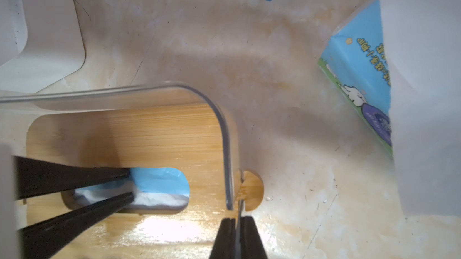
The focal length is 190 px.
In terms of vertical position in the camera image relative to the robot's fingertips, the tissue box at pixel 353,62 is further up.
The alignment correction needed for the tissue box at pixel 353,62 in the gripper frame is 7.9 centimeters right and 6.7 centimeters up.
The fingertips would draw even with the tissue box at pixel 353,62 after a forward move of 7.0 centimeters.
